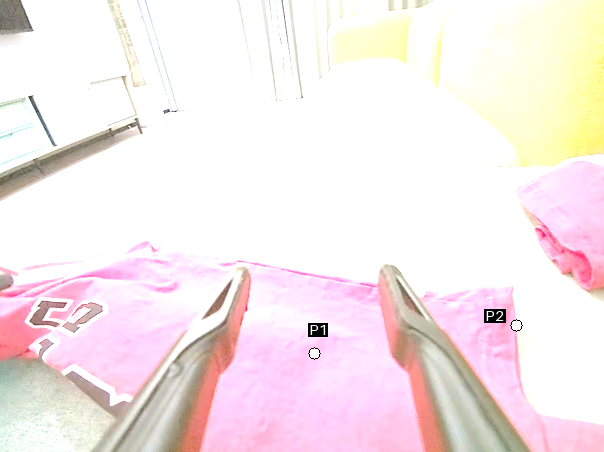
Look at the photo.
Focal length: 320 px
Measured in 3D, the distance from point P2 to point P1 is 116 mm.
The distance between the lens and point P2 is 171 mm.
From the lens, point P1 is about 171 mm away.
